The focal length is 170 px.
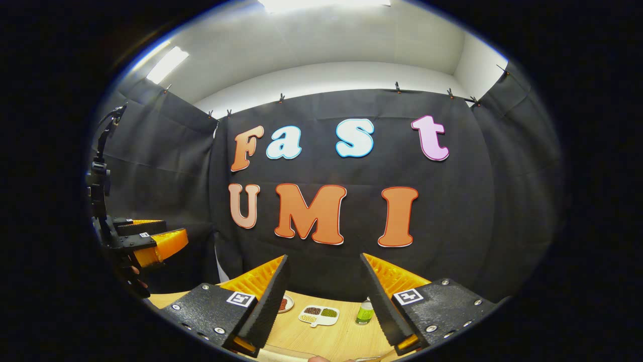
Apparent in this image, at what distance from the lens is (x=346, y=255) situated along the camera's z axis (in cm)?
66.1

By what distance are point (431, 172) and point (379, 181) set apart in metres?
0.253

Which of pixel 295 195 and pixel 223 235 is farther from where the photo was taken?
pixel 223 235

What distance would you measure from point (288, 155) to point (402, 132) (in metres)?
0.581

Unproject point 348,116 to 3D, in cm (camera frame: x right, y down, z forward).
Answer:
(13.0, -38.8, 74.8)

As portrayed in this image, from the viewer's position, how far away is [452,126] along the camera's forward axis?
583 mm

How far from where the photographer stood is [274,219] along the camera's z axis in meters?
0.788

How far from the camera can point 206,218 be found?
87.4 cm

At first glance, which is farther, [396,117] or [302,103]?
[302,103]

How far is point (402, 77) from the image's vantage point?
1.132 m

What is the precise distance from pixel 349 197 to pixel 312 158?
276 millimetres

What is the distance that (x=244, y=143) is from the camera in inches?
34.10

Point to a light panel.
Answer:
(168, 64)

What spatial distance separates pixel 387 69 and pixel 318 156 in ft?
4.794

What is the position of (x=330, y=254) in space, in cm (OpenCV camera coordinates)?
(3.3, 36.9, 68.4)

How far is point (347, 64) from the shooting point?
1.209m

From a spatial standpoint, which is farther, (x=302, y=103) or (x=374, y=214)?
(x=302, y=103)

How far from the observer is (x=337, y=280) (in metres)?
0.647
